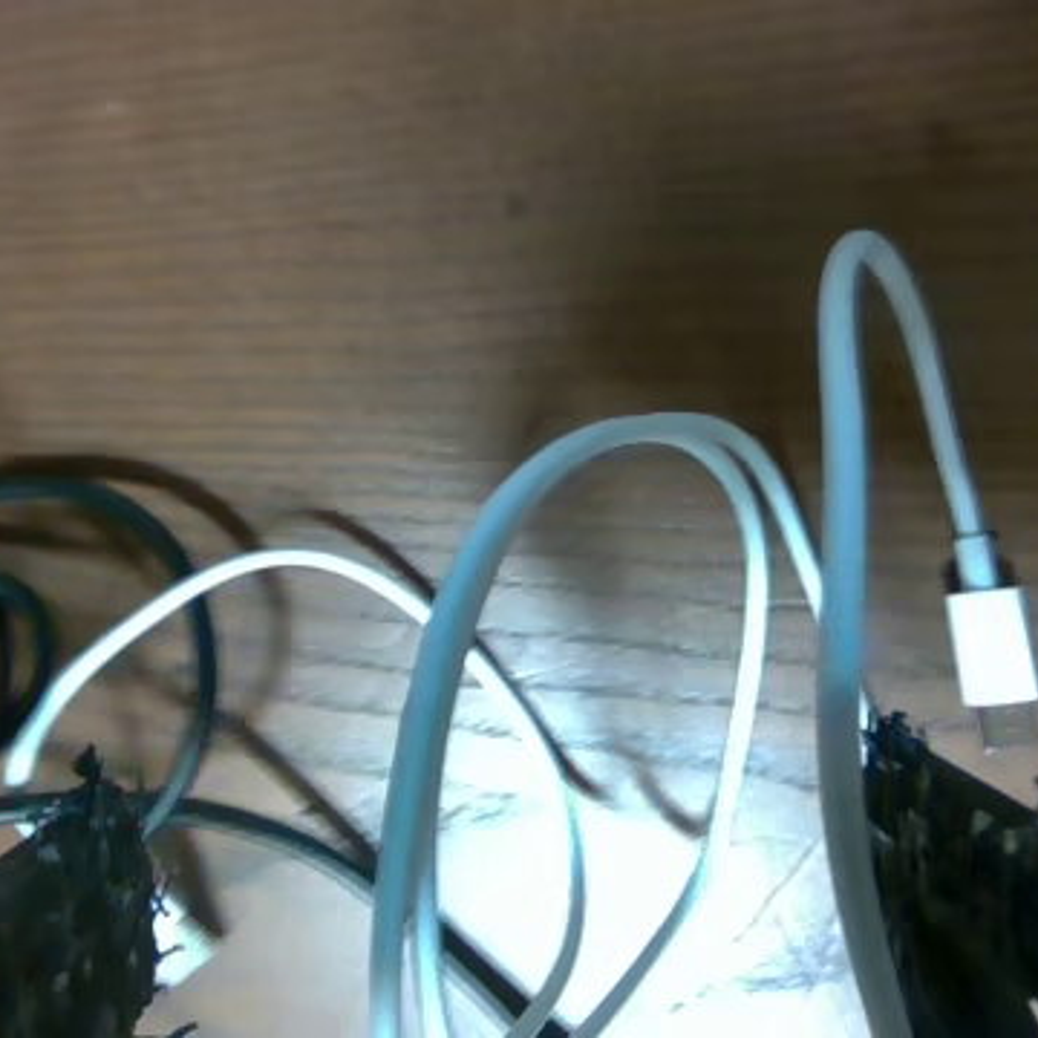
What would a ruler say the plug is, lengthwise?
Somewhere around 3.3 centimetres.

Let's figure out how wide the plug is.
I'd say 1.1 centimetres.

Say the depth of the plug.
It's roughly 14.2 centimetres from the lens.

